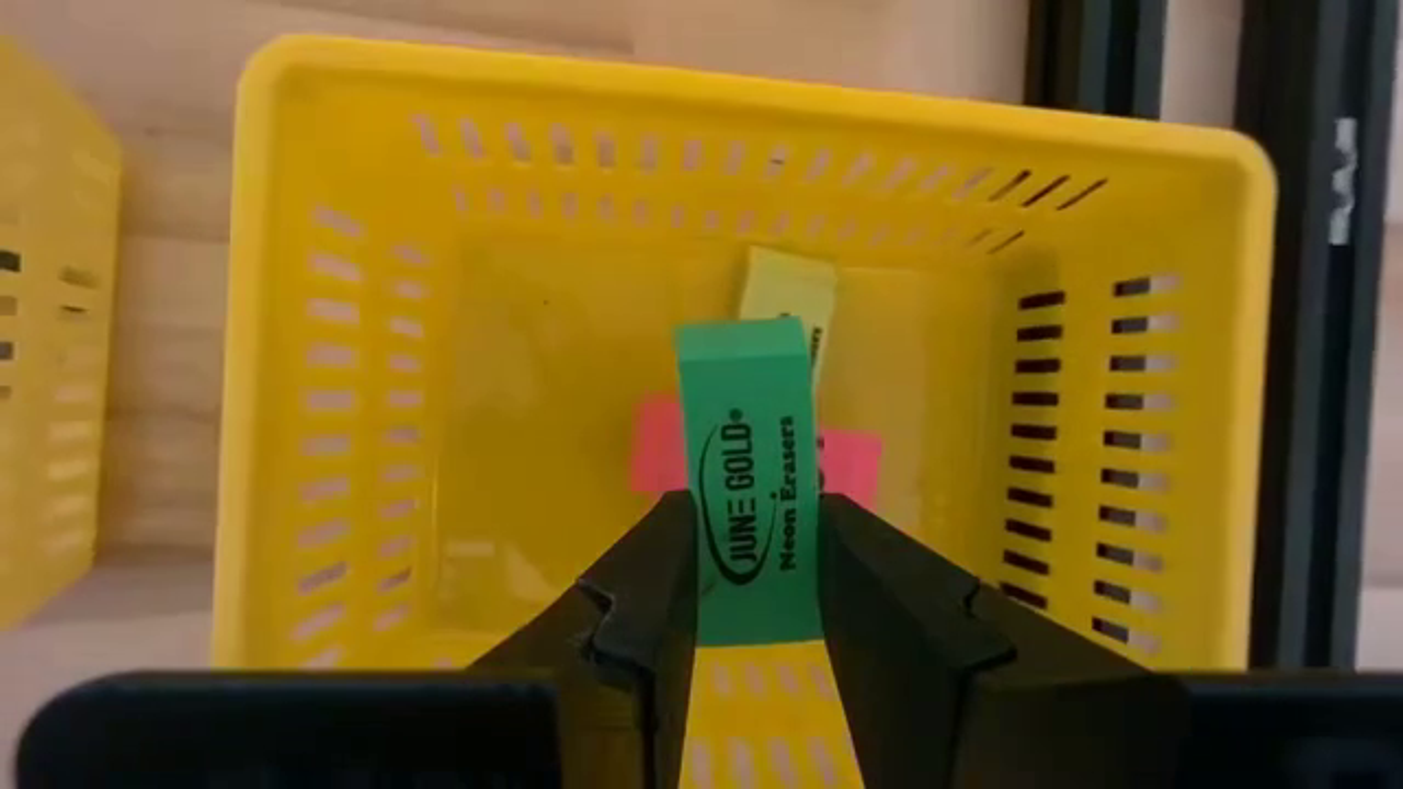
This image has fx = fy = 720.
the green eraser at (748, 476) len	4.5 centimetres
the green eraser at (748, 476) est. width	1.8 centimetres
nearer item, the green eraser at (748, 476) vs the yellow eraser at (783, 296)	the green eraser
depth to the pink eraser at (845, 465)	14.6 centimetres
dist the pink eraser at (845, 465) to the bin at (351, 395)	9.3 centimetres
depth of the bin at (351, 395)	11.9 centimetres
